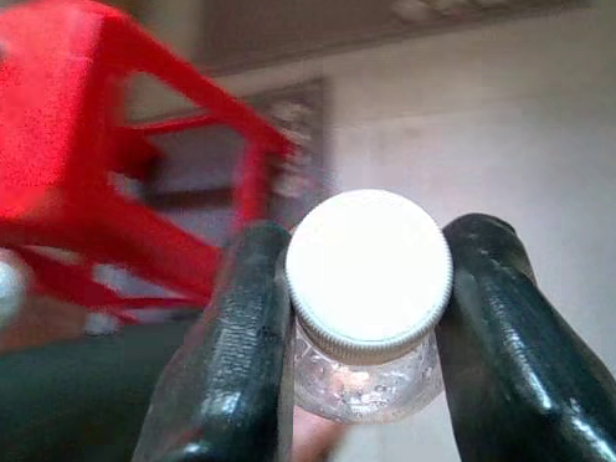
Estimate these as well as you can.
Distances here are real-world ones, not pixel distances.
distance the point at <327, 412> to the point at <534, 106>: 85.3 cm
closest between the point at <289, 256> and the point at <14, 152>: the point at <289, 256>
nearest pick (the point at <98, 67>, the point at <534, 106>): the point at <98, 67>
closer: the point at <542, 333> or the point at <340, 112>: the point at <542, 333>
sensor-to-point at <327, 412> distance: 10.7 cm
